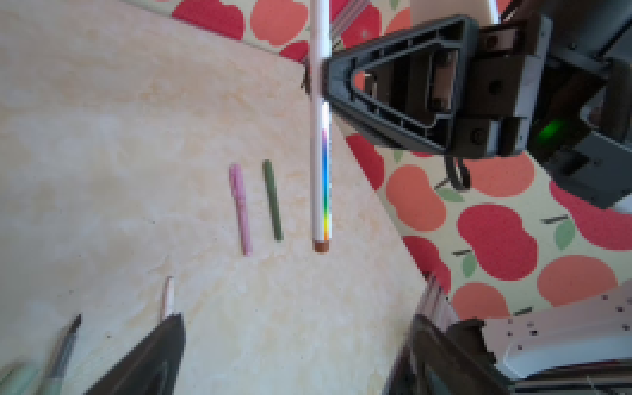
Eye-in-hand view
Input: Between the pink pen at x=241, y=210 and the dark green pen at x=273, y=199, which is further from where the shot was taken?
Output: the dark green pen
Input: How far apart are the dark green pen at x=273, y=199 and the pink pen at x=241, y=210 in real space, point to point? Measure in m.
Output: 0.07 m
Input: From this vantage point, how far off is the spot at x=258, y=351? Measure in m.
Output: 0.31 m
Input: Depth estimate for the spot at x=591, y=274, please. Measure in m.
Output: 0.61 m
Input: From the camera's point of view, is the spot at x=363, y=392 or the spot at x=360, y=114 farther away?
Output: the spot at x=363, y=392
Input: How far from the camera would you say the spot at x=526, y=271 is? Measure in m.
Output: 0.67 m
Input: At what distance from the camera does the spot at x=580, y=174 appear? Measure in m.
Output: 0.20 m
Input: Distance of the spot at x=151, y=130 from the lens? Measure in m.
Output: 0.33 m
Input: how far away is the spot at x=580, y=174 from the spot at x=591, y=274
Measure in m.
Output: 0.60 m
